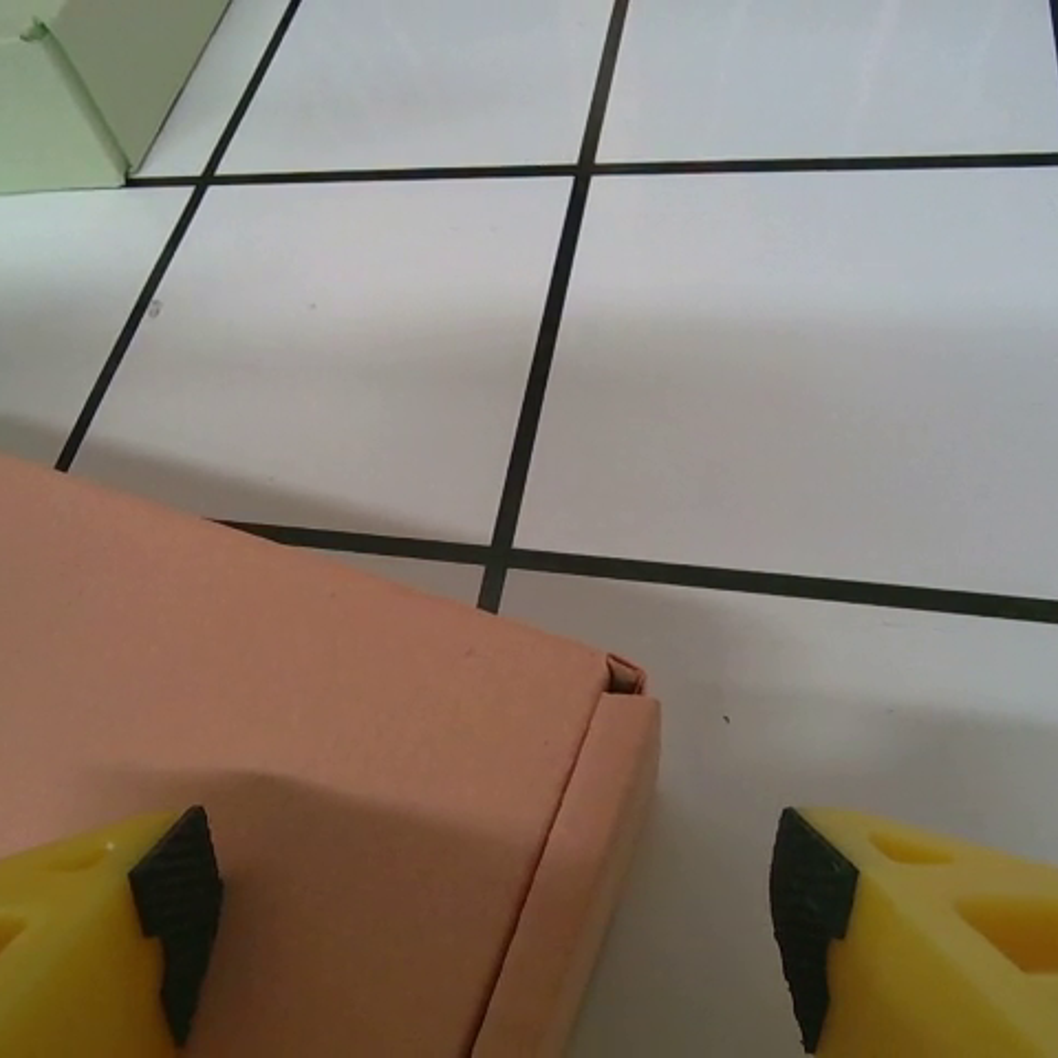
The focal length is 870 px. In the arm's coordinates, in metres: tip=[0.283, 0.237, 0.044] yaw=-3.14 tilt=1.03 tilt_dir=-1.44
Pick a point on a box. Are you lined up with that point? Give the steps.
Box: at (20, 655)
Spot straight below the gripper: (492, 859)
Error right in the picture ≈ -0.063 m
Error up in the picture ≈ 0.029 m
Picture right, in the arm's axes = (cos(yaw), sin(yaw)) = (cos(-3.14), sin(-3.14)) = (-1.000, -0.002)
Picture up, in the arm's axes = (-sin(yaw), cos(yaw)) = (0.002, -1.000)
Move = error right × picture right + error up × picture up = -0.063 × (-1.000, -0.002) + 0.029 × (0.002, -1.000) = (0.063, -0.029) m
Target = tip + move = (0.283, 0.237) + (0.063, -0.029) = (0.346, 0.208) m
Length of the move = √(0.063² + (-0.029)²) = 0.069 m
Lined up (within 0.02 m)? 0.069 ≥ 0.02, so no
